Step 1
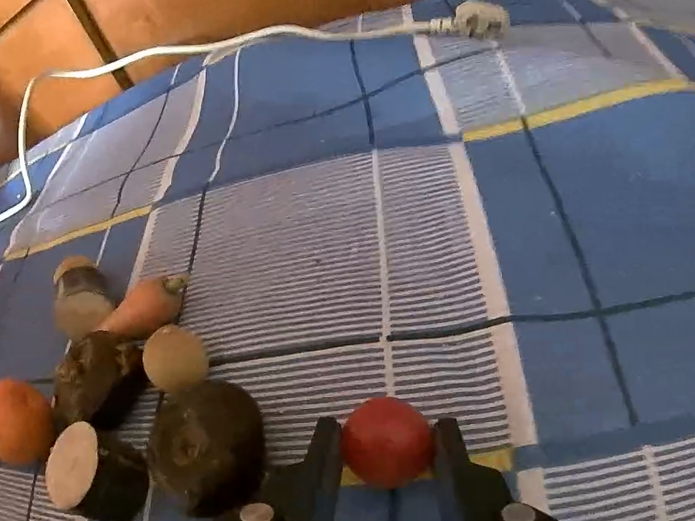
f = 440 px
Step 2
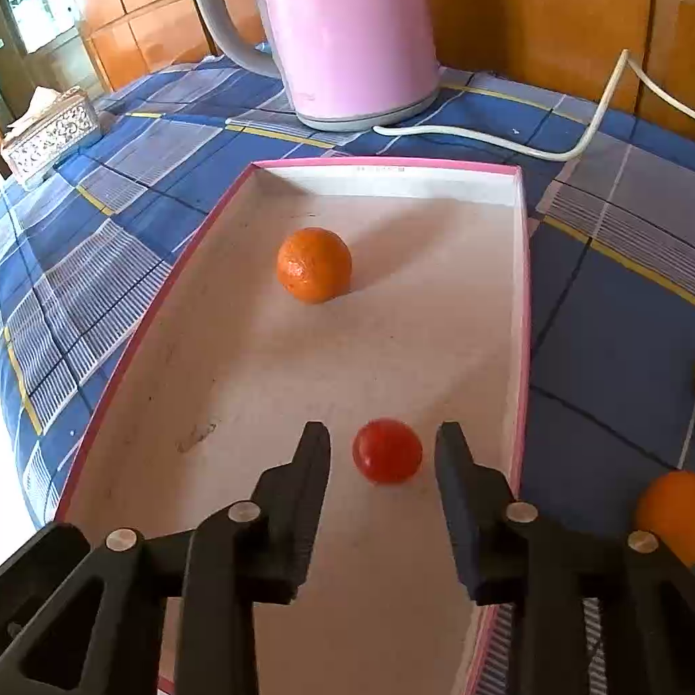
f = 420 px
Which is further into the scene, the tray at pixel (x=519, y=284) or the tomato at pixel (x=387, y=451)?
The tray.
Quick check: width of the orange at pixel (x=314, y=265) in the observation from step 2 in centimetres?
3.8 cm.
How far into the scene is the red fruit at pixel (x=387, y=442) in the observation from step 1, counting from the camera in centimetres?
10.8 cm.
